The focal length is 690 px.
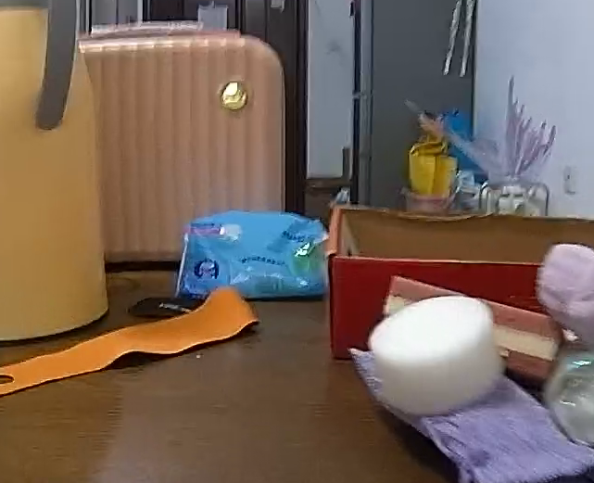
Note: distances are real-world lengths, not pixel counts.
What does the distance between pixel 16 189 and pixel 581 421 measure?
15.45 inches

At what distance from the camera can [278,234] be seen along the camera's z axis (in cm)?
60.5

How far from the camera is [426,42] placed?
315.6 cm

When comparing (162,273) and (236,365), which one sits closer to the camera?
(236,365)

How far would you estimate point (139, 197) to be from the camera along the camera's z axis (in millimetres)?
683

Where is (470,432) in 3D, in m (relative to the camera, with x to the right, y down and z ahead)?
(0.074, 0.081, 0.281)

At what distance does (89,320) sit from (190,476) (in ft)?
0.804

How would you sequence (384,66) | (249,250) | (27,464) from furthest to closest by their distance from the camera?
(384,66)
(249,250)
(27,464)

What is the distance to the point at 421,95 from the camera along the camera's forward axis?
10.511ft

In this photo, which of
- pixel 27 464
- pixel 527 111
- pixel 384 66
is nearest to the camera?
pixel 27 464

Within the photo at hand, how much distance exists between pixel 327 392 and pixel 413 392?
11.0 centimetres

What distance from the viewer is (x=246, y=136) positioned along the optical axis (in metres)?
0.677

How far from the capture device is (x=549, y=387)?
31.4 centimetres

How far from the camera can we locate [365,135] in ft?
10.738

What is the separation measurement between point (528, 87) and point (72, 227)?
226.2 cm

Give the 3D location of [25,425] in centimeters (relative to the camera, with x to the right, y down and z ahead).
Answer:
(-15.1, 9.9, 35.2)

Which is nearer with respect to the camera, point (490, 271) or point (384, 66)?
point (490, 271)

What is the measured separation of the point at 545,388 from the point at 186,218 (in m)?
0.444

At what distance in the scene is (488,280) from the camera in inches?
17.02

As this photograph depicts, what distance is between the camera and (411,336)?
31.0cm

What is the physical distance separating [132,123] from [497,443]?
1.658 feet

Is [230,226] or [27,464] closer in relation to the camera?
[27,464]

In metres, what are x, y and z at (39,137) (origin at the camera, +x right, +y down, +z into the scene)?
(-0.182, -0.077, 0.465)
